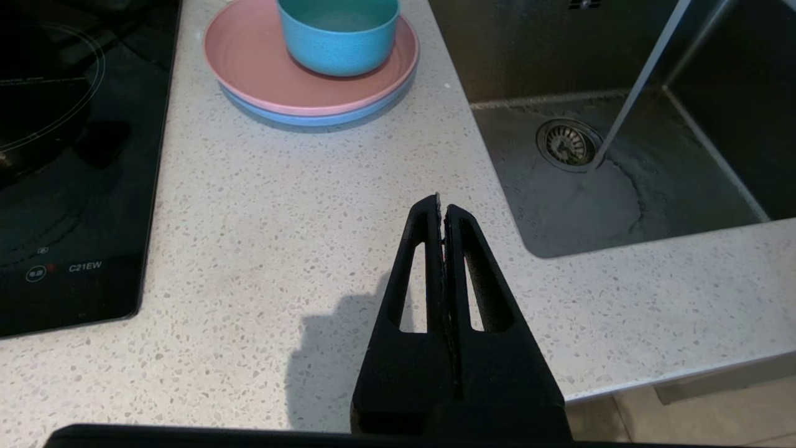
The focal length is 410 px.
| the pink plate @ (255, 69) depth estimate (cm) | 35.8 |
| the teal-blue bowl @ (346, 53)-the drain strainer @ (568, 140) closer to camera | teal-blue bowl |
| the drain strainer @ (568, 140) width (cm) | 9.6 |
